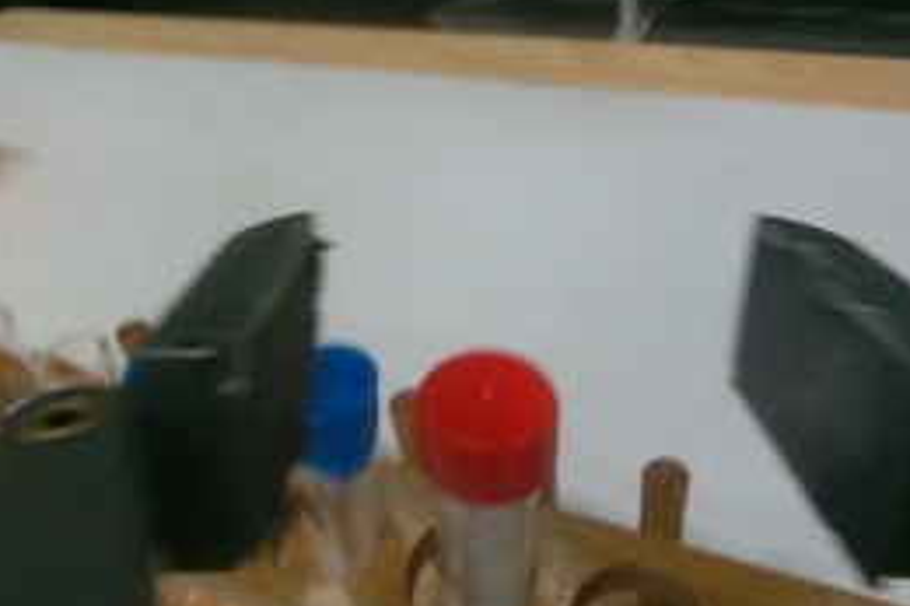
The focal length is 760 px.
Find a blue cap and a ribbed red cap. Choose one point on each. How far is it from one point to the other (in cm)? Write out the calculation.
Blue cap: at (344, 387), depth ≈ 11.2 cm
Ribbed red cap: at (484, 401), depth ≈ 10.3 cm
Gap in the image plane ≈ 2.0 cm
Depth gap = 11.2 - 10.3 = 0.9 cm
Total distance = sqrt(gap in the image plane^2 + depth gap^2) = sqrt(2.0^2 + 0.9^2) = 2.2 cm
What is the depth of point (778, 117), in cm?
38.7
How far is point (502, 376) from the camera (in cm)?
9.6
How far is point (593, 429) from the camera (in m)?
0.257
